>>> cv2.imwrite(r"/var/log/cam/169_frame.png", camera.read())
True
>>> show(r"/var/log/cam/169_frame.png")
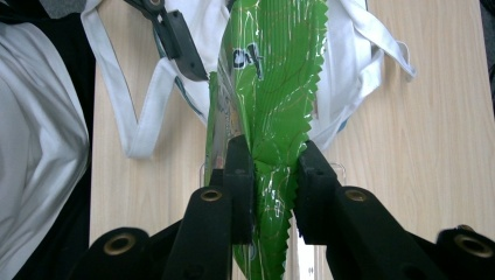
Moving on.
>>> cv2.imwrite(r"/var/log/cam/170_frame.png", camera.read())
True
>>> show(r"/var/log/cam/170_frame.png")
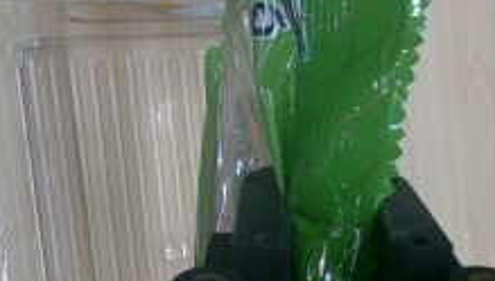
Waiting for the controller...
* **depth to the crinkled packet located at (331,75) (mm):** 77
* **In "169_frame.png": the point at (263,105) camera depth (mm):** 81
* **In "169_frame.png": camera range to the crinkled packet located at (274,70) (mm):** 78
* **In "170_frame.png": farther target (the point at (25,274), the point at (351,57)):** point at (25,274)
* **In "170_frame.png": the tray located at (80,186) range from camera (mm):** 283
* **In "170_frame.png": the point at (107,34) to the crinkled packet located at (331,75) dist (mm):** 236
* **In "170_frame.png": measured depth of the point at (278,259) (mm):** 72
